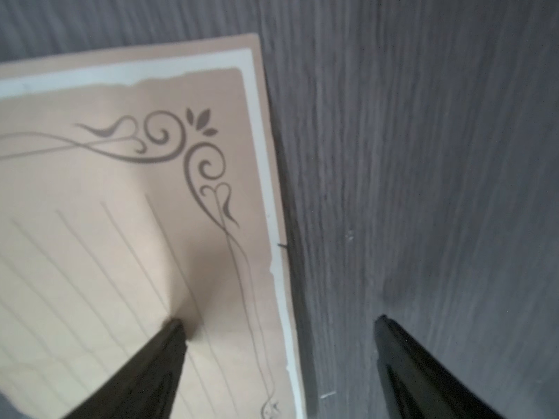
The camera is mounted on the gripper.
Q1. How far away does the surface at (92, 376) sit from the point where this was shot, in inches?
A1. Approximately 3.7 in.

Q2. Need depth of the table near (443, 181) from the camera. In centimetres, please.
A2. Roughly 7.4 cm from the viewpoint.

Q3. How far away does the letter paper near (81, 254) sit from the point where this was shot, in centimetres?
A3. About 7.1 cm.

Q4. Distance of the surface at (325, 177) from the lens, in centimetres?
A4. 6.9 cm, roughly.

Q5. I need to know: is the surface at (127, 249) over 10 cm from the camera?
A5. no

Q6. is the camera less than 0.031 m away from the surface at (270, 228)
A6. no

